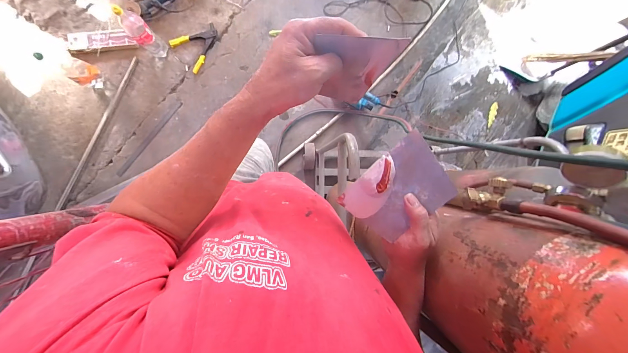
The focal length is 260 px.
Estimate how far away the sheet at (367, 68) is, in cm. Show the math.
Edge pixels: (313, 41), (410, 41)
Real size ≈ 12.6 cm
Size in the image = 410 - 313 = 97 px
Distance from the camera = focal length * real size / size in the image = 260 * 12.6 / 97 = 33.8 cm
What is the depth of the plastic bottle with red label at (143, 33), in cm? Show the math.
Edge pixels: (111, 2), (161, 57)
Real size ≈ 34.9 cm
Size in the image = sqrt((161 - 111)^2 + (57 - 2)^2) = 74 px
Distance from the camera = focal length * real size / size in the image = 260 * 34.9 / 74 = 122.6 cm
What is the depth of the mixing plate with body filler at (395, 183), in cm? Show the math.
Edge pixels: (346, 210), (426, 141)
Real size ≈ 14.2 cm
Size in the image = sqrt((426 - 346)^2 + (210 - 141)^2) = 106 px
Distance from the camera = focal length * real size / size in the image = 260 * 14.2 / 106 = 34.8 cm
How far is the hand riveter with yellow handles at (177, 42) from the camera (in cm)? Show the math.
Edge pixels: (212, 23), (195, 74)
Real size ≈ 28.7 cm
Size in the image = sqrt((212 - 195)^2 + (74 - 23)^2) = 54 px
Distance from the camera = focal length * real size / size in the image = 260 * 28.7 / 54 = 138.2 cm
